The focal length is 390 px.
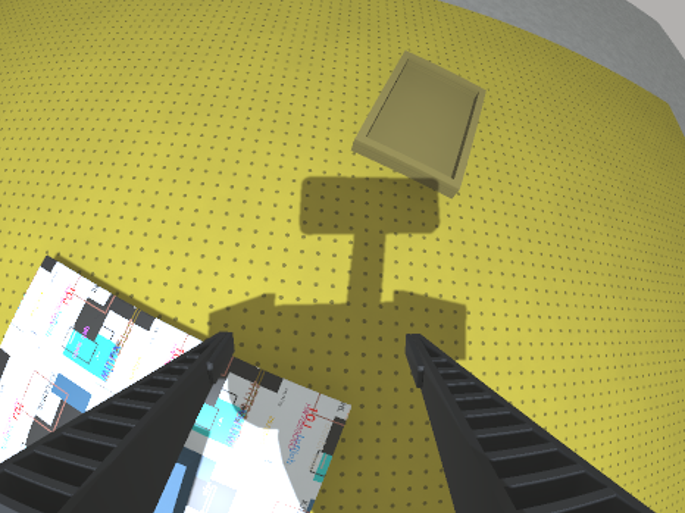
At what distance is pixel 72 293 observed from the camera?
0.218m

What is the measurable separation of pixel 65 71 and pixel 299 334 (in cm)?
35.9

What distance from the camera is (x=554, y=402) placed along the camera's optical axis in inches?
10.59

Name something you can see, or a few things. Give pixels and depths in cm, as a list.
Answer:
- tray (424, 124): 34.3 cm
- book (113, 346): 21.2 cm

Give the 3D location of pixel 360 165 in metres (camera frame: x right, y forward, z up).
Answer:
(0.015, 0.315, 0.075)

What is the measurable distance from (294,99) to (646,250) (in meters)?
0.420

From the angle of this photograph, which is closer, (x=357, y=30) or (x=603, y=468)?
(x=603, y=468)

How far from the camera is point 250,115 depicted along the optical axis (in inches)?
12.36

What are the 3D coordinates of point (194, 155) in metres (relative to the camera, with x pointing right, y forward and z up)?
(-0.119, 0.290, 0.081)

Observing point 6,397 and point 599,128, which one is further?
point 599,128

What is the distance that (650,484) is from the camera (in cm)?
25.2

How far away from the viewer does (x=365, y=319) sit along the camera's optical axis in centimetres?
26.7

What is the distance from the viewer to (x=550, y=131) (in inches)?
15.27

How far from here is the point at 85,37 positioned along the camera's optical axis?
0.321 metres

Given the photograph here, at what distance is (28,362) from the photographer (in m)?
0.194

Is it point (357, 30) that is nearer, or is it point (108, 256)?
point (108, 256)

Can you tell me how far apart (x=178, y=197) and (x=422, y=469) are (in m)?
0.264

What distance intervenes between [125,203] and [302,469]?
0.743 feet
